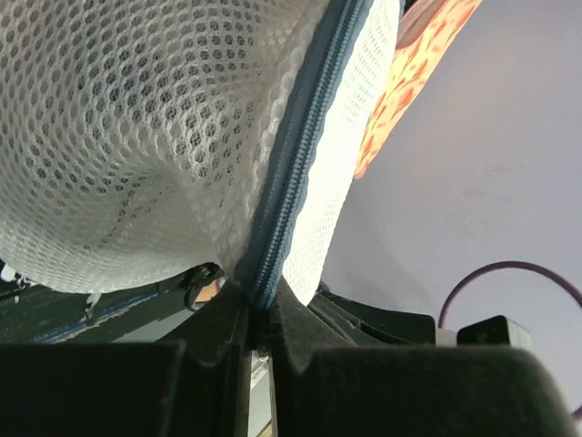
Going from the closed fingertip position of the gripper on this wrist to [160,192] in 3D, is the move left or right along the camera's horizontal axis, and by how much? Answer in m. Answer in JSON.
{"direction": "left", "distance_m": 0.036}

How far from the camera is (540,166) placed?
59.4 cm

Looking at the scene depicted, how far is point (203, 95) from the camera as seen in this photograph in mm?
121

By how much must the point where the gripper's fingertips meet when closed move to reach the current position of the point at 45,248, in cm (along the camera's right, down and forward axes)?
(-8.8, -0.7, 0.5)

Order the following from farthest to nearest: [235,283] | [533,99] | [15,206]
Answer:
[533,99]
[15,206]
[235,283]

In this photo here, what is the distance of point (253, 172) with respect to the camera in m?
0.111

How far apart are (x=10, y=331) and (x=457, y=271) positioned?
62.8 cm

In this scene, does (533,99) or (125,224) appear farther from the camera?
(533,99)

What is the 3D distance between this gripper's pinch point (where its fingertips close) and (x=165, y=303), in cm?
33.3

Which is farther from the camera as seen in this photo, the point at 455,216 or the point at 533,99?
the point at 455,216

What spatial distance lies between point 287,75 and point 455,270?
2.114 ft

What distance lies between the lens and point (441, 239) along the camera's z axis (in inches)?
26.62

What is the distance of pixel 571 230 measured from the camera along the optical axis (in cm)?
59.1

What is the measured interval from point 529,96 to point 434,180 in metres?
0.176

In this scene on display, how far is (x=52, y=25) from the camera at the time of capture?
118 millimetres

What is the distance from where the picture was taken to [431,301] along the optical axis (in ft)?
2.302

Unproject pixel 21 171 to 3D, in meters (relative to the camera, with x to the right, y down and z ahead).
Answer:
(-0.095, -0.017, 0.131)

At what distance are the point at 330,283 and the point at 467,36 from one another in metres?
0.479

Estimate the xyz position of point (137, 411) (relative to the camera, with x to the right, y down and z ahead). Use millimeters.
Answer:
(-12, 15, 29)

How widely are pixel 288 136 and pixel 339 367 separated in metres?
0.081

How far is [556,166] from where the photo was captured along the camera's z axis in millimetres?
586

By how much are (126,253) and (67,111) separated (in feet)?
0.201

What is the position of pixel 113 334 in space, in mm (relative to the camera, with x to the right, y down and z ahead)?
(-182, 119, 388)

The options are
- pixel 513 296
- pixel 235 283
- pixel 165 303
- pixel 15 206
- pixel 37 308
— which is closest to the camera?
pixel 235 283

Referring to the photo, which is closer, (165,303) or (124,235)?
(124,235)

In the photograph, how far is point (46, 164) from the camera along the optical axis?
0.431 ft

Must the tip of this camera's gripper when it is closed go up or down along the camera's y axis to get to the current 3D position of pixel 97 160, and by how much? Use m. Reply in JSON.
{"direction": "up", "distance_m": 0.039}
